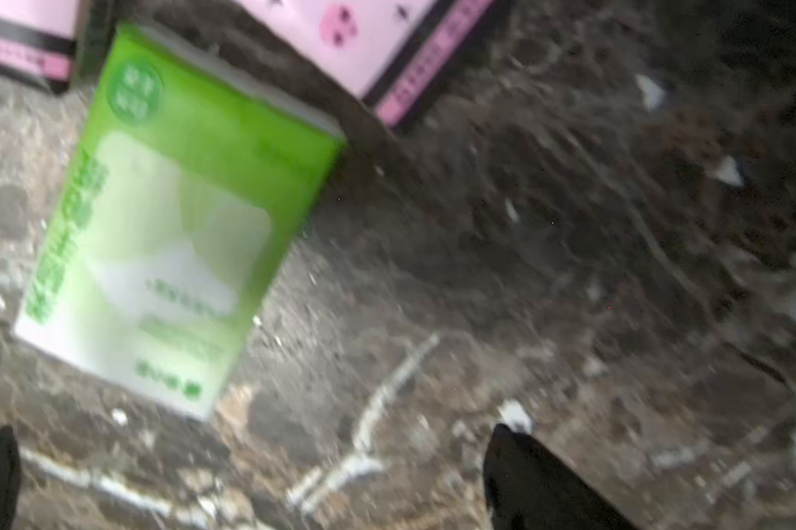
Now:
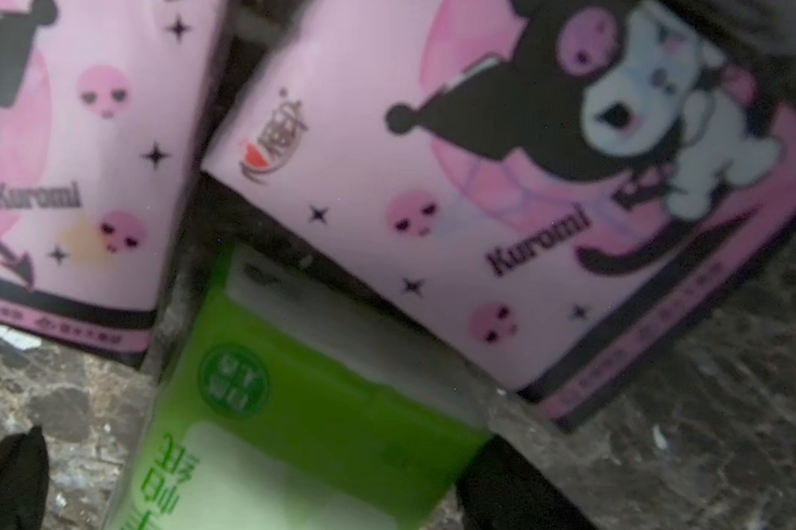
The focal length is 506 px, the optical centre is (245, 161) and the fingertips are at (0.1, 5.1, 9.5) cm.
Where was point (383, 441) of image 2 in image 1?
[256, 134]
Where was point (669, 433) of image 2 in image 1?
[519, 206]
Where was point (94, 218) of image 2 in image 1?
out of view
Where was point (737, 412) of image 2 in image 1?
[572, 183]
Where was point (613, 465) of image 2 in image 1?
[477, 240]
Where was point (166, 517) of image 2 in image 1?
[82, 233]
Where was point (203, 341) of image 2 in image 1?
[112, 64]
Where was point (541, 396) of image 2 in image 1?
[382, 96]
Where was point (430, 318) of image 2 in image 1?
[291, 28]
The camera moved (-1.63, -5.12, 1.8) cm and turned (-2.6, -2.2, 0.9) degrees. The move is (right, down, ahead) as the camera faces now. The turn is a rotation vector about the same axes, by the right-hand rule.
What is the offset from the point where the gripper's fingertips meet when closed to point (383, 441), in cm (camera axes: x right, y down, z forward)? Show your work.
In image 1: (256, 134)
Lens distortion: small
Without the rotation = (256, 134) rotated by (2.6, 2.2, -0.9) degrees = (275, 111)
Disparity in y = 111 − 441 = -330 px
Pixels from centre = 111 − 161 = -50 px
Depth = (focal length × move down − pixels from centre × move ahead) / disparity = (506 × (-5.12) − (-50) × 1.8) / (-330) = (-2590.72 − (-90)) / (-330) = -2500.72 / (-330) = 7.6 cm
Right of the camera ≈ 2.1 cm
Down from the camera ≈ 3.9 cm
From the fingertips = (right, down, depth) − fingertips = (2.1, 3.9, 7.6) − (0.1, 5.1, 9.5) = (2.0, -1.2, -1.9) cm
If I closed now, would that point be between the fingertips? no
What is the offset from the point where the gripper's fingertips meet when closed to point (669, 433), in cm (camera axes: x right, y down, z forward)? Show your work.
In image 1: (519, 206)
Lens distortion: small
Without the rotation = (519, 206) rotated by (2.6, 2.2, -0.9) degrees = (544, 179)
Disparity in y = 179 − 433 = -254 px
Pixels from centre = 179 − 161 = 18 px
Depth = (focal length × move down − pixels from centre × move ahead) / disparity = (506 × (-5.12) − 18 × 1.8) / (-254) = (-2590.72 − 32.4) / (-254) = -2623.12 / (-254) = 10.3 cm
Right of the camera ≈ 8.7 cm
Down from the camera ≈ 5.2 cm
From the fingertips = (right, down, depth) − fingertips = (8.7, 5.2, 10.3) − (0.1, 5.1, 9.5) = (8.6, 0.1, 0.8) cm
If I closed now, would that point be between the fingertips? no
